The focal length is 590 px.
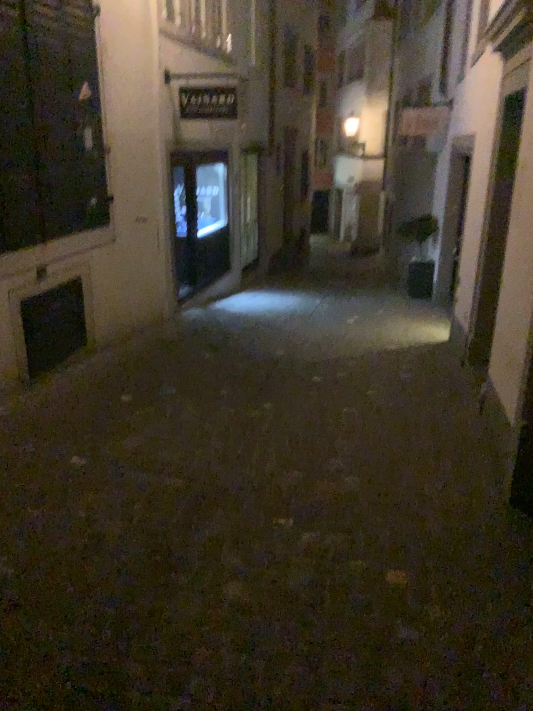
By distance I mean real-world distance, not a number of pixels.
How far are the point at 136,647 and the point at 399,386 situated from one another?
2.93 metres

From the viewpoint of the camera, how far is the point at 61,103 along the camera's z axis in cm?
445

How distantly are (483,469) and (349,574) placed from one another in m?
1.29

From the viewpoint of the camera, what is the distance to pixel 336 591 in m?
2.25

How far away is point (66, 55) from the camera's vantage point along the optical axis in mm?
4449

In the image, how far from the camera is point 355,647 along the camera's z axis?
1.96m

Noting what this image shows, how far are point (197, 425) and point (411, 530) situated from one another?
1.64 metres

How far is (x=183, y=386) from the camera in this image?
4180 millimetres

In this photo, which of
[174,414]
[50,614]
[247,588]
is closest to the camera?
[50,614]

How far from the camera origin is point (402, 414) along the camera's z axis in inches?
159

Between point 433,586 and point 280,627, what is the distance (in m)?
0.65

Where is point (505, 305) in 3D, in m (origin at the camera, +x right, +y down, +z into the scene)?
(1.64, -0.29, 4.03)

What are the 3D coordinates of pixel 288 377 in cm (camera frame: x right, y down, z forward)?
(18, 23, 448)

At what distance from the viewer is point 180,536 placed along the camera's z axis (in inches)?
103

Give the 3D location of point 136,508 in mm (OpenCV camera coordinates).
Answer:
(-616, 765, 2807)

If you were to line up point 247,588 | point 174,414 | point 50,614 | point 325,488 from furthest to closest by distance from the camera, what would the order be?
point 174,414 > point 325,488 > point 247,588 > point 50,614

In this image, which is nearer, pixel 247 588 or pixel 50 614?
pixel 50 614

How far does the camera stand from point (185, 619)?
2.06 m

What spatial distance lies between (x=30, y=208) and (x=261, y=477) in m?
2.65

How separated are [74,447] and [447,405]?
98.3 inches

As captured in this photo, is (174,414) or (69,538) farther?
(174,414)

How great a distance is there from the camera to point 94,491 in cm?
293
